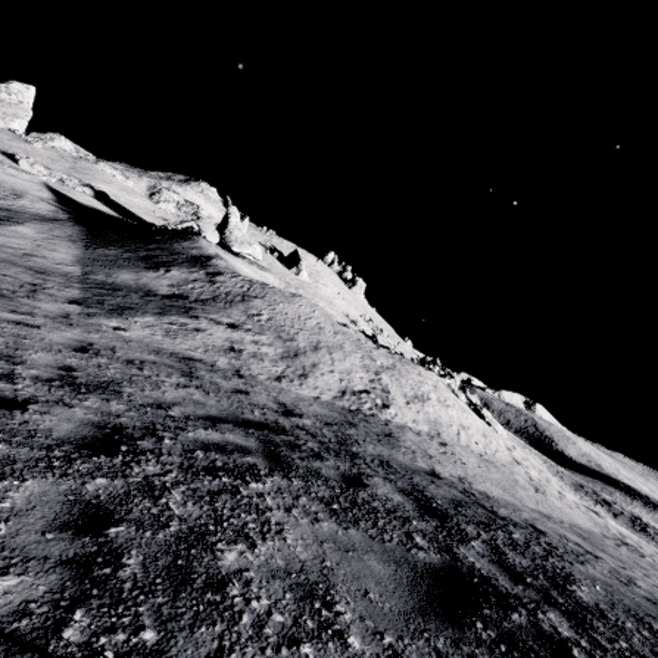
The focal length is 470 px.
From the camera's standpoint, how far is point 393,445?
35.3 feet

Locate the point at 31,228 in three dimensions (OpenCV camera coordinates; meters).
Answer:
(-12.15, -4.10, 18.37)

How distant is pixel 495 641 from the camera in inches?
130

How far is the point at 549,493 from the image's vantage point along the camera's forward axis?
51.7 ft

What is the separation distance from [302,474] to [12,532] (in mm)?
3538

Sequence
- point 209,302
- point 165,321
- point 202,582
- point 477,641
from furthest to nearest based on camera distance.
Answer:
1. point 209,302
2. point 165,321
3. point 477,641
4. point 202,582

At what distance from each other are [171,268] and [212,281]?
1768 mm

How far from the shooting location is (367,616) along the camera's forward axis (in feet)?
9.61

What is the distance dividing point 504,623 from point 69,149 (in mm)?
51710

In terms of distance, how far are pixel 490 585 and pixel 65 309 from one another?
9.50 meters

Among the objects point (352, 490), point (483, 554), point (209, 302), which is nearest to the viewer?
point (483, 554)

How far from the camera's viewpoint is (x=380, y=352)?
22997mm

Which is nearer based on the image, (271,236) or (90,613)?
(90,613)

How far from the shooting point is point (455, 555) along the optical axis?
4.80m

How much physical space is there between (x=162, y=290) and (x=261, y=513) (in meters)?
13.8

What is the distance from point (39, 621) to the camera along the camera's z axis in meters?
1.84

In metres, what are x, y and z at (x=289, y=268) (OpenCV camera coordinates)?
(-4.82, -7.25, 55.56)

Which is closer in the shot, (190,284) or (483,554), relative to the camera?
(483,554)

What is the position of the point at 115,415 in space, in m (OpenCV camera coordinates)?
(-2.30, 0.93, 4.98)

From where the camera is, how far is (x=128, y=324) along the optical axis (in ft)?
35.6

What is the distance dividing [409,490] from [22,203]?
85.7ft

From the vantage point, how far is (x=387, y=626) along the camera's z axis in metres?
2.91

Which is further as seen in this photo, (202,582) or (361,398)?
(361,398)
